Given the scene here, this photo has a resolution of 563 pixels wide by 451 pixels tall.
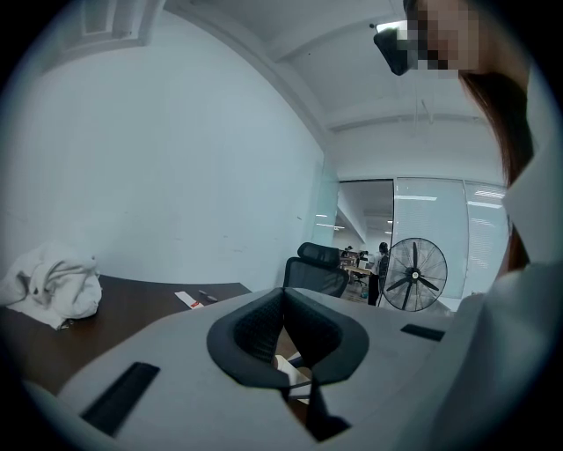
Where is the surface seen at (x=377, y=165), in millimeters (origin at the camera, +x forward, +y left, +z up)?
(2017, -1734, 1095)

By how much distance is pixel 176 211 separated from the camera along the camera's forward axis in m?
0.617

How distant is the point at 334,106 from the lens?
2.045 m

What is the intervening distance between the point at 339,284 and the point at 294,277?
402 millimetres

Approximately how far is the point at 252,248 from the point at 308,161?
1291 mm

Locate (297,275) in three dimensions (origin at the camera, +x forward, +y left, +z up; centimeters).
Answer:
(117.7, -13.6, -46.4)

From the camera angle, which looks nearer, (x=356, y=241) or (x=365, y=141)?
(x=365, y=141)

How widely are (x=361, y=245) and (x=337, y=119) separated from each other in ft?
14.165

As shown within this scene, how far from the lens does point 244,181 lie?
36.88 inches

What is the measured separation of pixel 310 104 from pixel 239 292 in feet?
9.495

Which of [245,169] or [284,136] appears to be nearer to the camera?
[245,169]

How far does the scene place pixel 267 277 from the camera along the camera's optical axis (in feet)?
3.999

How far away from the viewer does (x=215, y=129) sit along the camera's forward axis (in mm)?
713

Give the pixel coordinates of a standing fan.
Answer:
(416, 275)

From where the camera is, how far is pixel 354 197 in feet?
11.244

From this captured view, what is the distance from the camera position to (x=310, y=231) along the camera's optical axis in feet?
5.805

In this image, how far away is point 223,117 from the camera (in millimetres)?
739

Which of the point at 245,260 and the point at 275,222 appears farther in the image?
the point at 275,222
